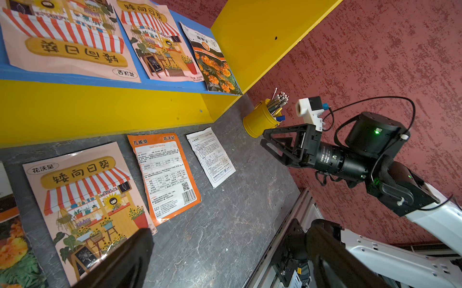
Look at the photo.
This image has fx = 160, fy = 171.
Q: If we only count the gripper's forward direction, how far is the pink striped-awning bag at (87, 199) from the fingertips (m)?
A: The approach depth from the fingertips to the pink striped-awning bag at (87, 199) is about 0.122 meters.
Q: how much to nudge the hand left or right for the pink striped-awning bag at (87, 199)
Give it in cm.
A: The lateral offset of the pink striped-awning bag at (87, 199) from the gripper fingertips is 21.6 centimeters left.
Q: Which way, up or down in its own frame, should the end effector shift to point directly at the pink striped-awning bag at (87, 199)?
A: To aim directly at the pink striped-awning bag at (87, 199), the end effector must shift, in its own frame, down.
